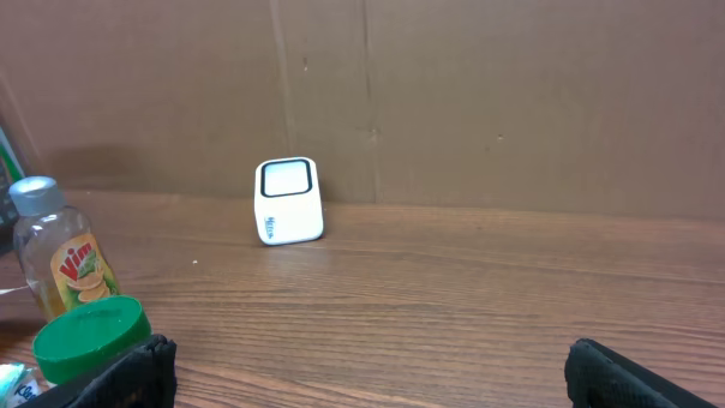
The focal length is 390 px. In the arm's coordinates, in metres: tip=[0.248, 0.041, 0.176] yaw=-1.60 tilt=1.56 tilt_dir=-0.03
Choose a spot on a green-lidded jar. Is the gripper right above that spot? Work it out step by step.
Green-lidded jar: pixel (102, 328)
Spot straight below the gripper: below the image
Gap right in the image ≈ -0.201 m
Gap up in the image ≈ 0.139 m
Image right, in the arm's axes = (cos(yaw), sin(yaw)) = (cos(-1.60), sin(-1.60)) = (-0.029, -1.000)
Image up, in the arm's axes = (-sin(yaw), cos(yaw)) = (1.000, -0.029)
Move = gap right × image right + gap up × image up = -0.201 × (-0.029, -1.000) + 0.139 × (1.000, -0.029) = (0.145, 0.197) m
New position = tip + move = (0.248, 0.041) + (0.145, 0.197) = (0.393, 0.238) m
Length of the move = √(0.145² + 0.197²) = 0.245 m
Lined up (within 0.02 m)? 0.245 ≥ 0.02, so no
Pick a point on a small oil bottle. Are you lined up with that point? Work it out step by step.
Small oil bottle: pixel (67, 271)
Spot straight below the gripper: below the image
Gap right in the image ≈ -0.279 m
Gap up in the image ≈ 0.210 m
Image right, in the arm's axes = (cos(yaw), sin(yaw)) = (cos(-1.60), sin(-1.60)) = (-0.029, -1.000)
Image up, in the arm's axes = (-sin(yaw), cos(yaw)) = (1.000, -0.029)
Move = gap right × image right + gap up × image up = -0.279 × (-0.029, -1.000) + 0.210 × (1.000, -0.029) = (0.218, 0.273) m
New position = tip + move = (0.248, 0.041) + (0.218, 0.273) = (0.466, 0.314) m
Length of the move = √(0.218² + 0.273²) = 0.349 m
Lined up (within 0.02 m)? 0.349 ≥ 0.02, so no
